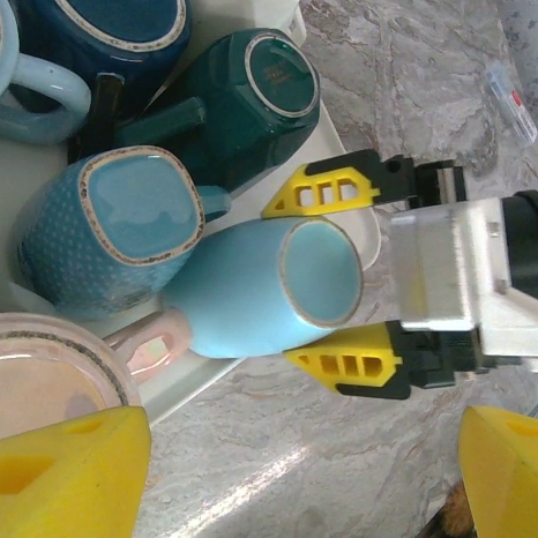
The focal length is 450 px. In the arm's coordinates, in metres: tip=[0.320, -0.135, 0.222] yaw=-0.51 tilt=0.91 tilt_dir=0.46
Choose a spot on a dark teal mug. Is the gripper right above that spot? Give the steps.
Dark teal mug: pixel (258, 99)
Spot straight below the gripper: (89, 402)
Error right in the picture ≈ 0.039 m
Error up in the picture ≈ 0.148 m
Picture right, in the arm's axes = (cos(yaw), sin(yaw)) = (cos(-0.51), sin(-0.51)) = (0.873, -0.488)
Picture up, in the arm's axes = (-sin(yaw), cos(yaw)) = (0.488, 0.873)
Move = error right × picture right + error up × picture up = 0.039 × (0.873, -0.488) + 0.148 × (0.488, 0.873) = (0.106, 0.110) m
Target = tip + move = (0.320, -0.135) + (0.106, 0.110) = (0.426, -0.025) m
Length of the move = √(0.106² + 0.110²) = 0.153 m
Lined up (within 0.02 m)? 0.153 ≥ 0.02, so no
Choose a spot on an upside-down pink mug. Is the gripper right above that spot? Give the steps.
Upside-down pink mug: pixel (4, 382)
Spot straight below the gripper: (89, 402)
Error right in the picture ≈ -0.049 m
Error up in the picture ≈ 0.010 m
Picture right, in the arm's axes = (cos(yaw), sin(yaw)) = (cos(-0.51), sin(-0.51)) = (0.873, -0.488)
Picture up, in the arm's axes = (-sin(yaw), cos(yaw)) = (0.488, 0.873)
Move = error right × picture right + error up × picture up = -0.049 × (0.873, -0.488) + 0.010 × (0.488, 0.873) = (-0.038, 0.033) m
Target = tip + move = (0.320, -0.135) + (-0.038, 0.033) = (0.282, -0.102) m
Length of the move = √((-0.038)² + 0.033²) = 0.050 m
Lined up (within 0.02 m)? 0.050 ≥ 0.02, so no
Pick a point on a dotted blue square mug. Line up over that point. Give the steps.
Dotted blue square mug: pixel (125, 232)
Spot straight below the gripper: (89, 402)
Error right in the picture ≈ -0.015 m (measured in the arm's xy plane; from this camera angle, the point appears right of the landing spot)
Error up in the picture ≈ 0.070 m
Picture right, in the arm's axes = (cos(yaw), sin(yaw)) = (cos(-0.51), sin(-0.51)) = (0.873, -0.488)
Picture up, in the arm's axes = (-sin(yaw), cos(yaw)) = (0.488, 0.873)
Move = error right × picture right + error up × picture up = -0.015 × (0.873, -0.488) + 0.070 × (0.488, 0.873) = (0.021, 0.068) m
Target = tip + move = (0.320, -0.135) + (0.021, 0.068) = (0.341, -0.067) m
Length of the move = √(0.021² + 0.068²) = 0.071 m
Lined up before moving (within 0.02 m)? 0.071 ≥ 0.02, so no
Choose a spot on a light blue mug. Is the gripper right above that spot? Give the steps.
Light blue mug: pixel (252, 296)
Spot straight below the gripper: (89, 402)
Error right in the picture ≈ 0.050 m
Error up in the picture ≈ 0.052 m
Picture right, in the arm's axes = (cos(yaw), sin(yaw)) = (cos(-0.51), sin(-0.51)) = (0.873, -0.488)
Picture up, in the arm's axes = (-sin(yaw), cos(yaw)) = (0.488, 0.873)
Move = error right × picture right + error up × picture up = 0.050 × (0.873, -0.488) + 0.052 × (0.488, 0.873) = (0.069, 0.021) m
Target = tip + move = (0.320, -0.135) + (0.069, 0.021) = (0.389, -0.114) m
Length of the move = √(0.069² + 0.021²) = 0.072 m
Lined up (within 0.02 m)? 0.072 ≥ 0.02, so no
